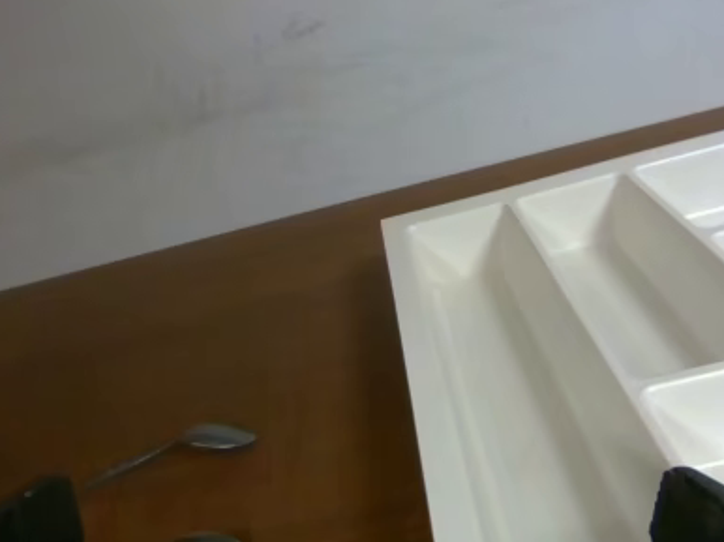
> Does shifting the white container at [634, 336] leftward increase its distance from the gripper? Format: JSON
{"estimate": false}
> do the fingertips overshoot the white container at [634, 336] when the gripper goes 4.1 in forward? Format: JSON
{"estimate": false}
